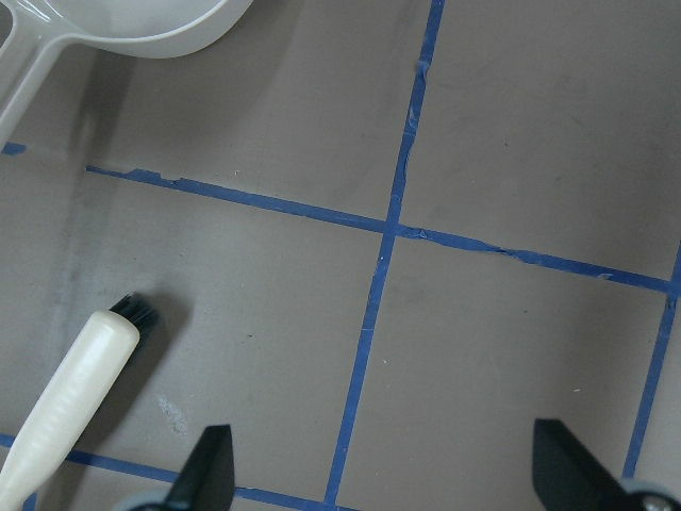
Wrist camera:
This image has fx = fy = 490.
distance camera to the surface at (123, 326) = 354 mm
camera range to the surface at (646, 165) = 398 mm
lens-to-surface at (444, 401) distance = 407 mm
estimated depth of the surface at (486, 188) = 399 mm
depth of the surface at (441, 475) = 410 mm
